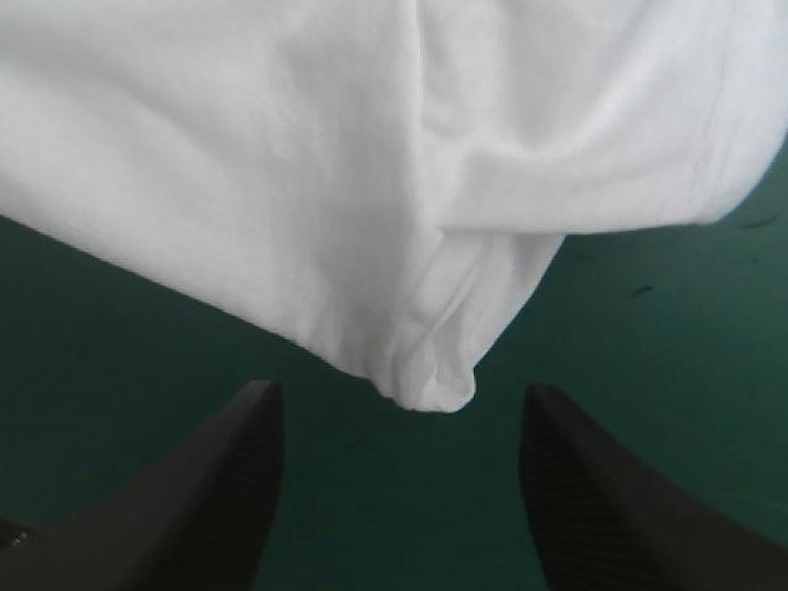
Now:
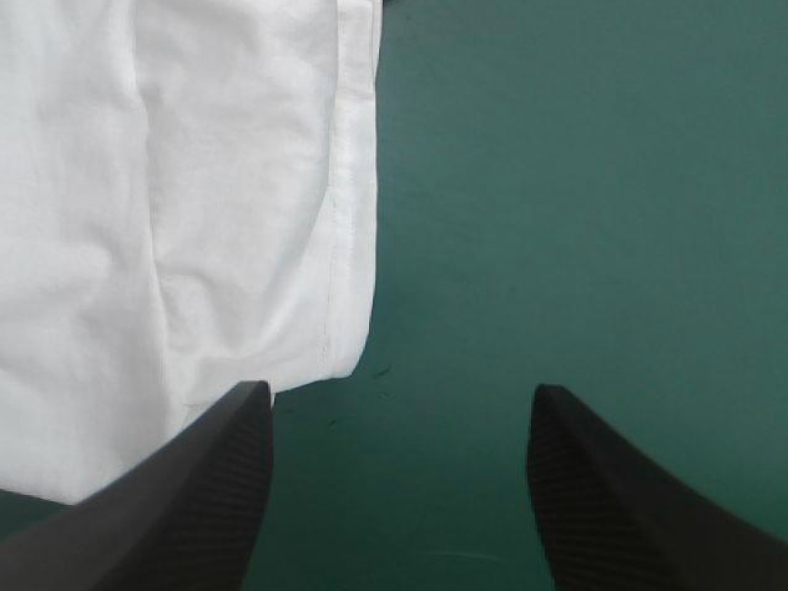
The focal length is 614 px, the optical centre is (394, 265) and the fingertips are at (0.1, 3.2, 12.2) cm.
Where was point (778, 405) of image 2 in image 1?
out of view
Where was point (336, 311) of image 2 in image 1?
[734, 98]
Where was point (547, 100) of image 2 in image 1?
out of view
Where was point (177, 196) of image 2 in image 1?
out of view
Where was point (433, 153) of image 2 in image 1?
out of view
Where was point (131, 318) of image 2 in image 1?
[362, 61]
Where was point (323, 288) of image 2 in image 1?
[714, 47]
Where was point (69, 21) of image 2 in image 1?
out of view
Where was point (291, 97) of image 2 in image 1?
out of view
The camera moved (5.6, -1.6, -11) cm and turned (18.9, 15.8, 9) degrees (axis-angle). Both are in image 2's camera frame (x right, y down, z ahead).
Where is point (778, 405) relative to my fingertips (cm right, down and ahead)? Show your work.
Same point in image 1: out of view, so can't triangulate
Depth by eye ≈ 30.1 cm
Right of the camera ≈ 18.6 cm
Down from the camera ≈ 6.8 cm
From the fingertips = (right, down, depth) - fingertips = (18.6, 6.8, 30.1) - (0.1, 3.2, 12.2) = (18.5, 3.6, 17.9) cm
Between the fingers? no
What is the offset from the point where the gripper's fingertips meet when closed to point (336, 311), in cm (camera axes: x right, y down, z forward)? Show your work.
Same point in image 1: (734, 98)
Lens distortion: small
Corrected for the turn = (734, 98) rotated by (-18.9, -15.8, -9) degrees = (518, 279)
Disparity in x = 518 - 336 = 182 px
Pixels from centre = 518 - 394 = 124 px
Depth = (focal length * move right - pixels from centre * move ahead) / disparity = (614 * 5.6 - 124 * (-11)) / 182 = (3438.4 - (-1364)) / 182 = 4802.4 / 182 = 26.4 cm
Right of the camera = (x - centre x) * depth / focal length = (336 - 394) * 26.4 / 614 = -2.5 cm
Down from the camera = (y - centre y) * depth / focal length = (311 - 265) * 26.4 / 614 = 2.0 cm
From the fingertips = (right, down, depth) - fingertips = (-2.5, 2.0, 26.4) - (0.1, 3.2, 12.2) = (-2.6, -1.2, 14.2) cm
Between the fingers? no
